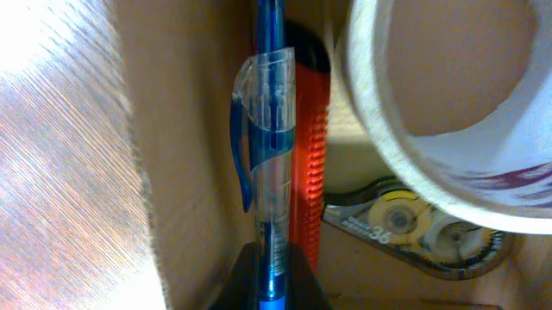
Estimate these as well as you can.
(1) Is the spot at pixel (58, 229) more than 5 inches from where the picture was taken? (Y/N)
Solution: Y.
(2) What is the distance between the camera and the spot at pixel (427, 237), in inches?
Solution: 5.8 inches.
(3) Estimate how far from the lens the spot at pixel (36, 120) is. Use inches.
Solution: 6.4 inches.
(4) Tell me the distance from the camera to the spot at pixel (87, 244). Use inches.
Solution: 7.3 inches.
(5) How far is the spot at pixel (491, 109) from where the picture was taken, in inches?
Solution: 5.0 inches.
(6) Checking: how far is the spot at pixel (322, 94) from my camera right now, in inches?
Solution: 4.7 inches.
